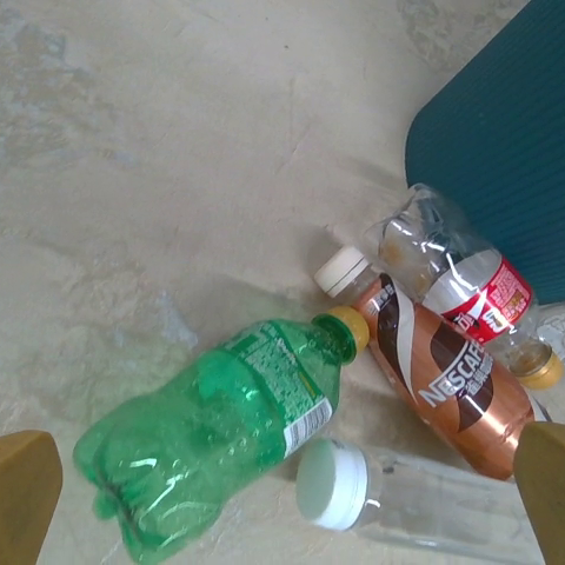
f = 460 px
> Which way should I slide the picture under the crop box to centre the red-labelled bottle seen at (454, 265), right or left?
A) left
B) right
A
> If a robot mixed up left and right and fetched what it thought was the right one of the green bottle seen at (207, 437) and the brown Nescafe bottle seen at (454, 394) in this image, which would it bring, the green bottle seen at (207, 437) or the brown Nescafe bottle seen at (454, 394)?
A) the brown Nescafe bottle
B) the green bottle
B
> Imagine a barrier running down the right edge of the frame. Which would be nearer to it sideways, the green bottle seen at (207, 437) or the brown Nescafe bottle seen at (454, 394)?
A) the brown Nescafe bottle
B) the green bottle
A
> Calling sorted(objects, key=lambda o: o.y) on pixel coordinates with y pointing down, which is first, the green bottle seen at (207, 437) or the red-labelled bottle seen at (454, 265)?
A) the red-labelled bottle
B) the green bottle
A
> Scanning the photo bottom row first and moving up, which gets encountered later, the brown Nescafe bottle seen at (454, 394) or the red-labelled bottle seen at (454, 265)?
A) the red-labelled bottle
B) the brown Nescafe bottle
A
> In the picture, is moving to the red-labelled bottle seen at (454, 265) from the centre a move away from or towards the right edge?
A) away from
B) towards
B
